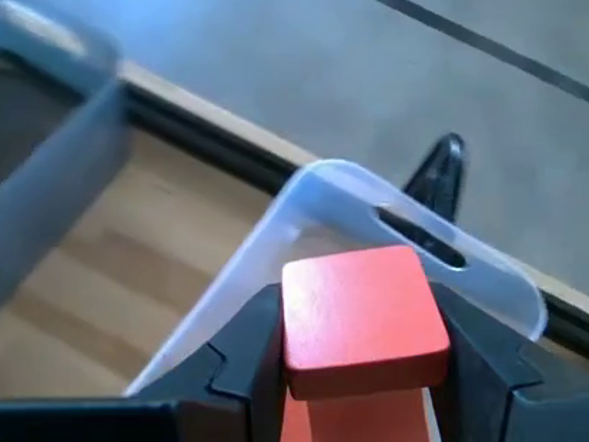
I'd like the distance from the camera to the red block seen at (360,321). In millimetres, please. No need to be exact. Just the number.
87
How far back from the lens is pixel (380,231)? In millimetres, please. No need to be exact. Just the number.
277
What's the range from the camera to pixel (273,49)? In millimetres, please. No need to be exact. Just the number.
1184
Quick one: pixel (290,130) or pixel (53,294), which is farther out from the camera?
pixel (290,130)
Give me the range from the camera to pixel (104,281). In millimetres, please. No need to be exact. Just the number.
282
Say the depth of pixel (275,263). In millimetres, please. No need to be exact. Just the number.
293
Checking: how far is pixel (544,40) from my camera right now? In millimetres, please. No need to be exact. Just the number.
1532
